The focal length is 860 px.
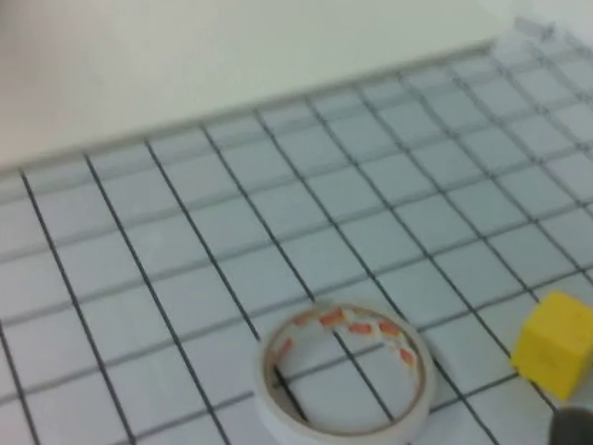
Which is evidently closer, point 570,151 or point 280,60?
point 570,151

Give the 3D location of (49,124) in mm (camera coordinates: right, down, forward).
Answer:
(-163, -64, 582)

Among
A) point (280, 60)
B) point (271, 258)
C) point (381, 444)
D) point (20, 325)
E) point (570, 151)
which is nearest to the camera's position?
point (381, 444)

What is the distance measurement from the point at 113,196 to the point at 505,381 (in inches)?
10.19

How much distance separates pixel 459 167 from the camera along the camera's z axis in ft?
1.860

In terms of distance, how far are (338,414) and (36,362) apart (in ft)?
0.511

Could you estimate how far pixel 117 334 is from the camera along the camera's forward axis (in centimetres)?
46.1

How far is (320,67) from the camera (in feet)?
2.108

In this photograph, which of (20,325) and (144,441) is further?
(20,325)

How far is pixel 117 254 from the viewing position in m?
0.502

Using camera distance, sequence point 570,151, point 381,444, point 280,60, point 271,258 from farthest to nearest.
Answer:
point 280,60 → point 570,151 → point 271,258 → point 381,444

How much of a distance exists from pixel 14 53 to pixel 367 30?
0.263m

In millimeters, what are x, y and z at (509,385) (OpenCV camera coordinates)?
(111, 85, 444)

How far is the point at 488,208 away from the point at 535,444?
0.554ft

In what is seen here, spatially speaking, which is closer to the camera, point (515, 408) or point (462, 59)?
point (515, 408)

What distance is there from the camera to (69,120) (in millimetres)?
586

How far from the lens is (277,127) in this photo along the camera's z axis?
59.0 cm

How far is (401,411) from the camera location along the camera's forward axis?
431 millimetres

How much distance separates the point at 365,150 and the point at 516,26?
21.1 centimetres

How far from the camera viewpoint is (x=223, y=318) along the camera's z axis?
471 mm

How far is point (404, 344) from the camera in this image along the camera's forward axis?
0.448 meters

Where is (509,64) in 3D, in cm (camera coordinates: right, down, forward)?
(16.3, -12.1, 65.4)

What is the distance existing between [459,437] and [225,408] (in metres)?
0.117
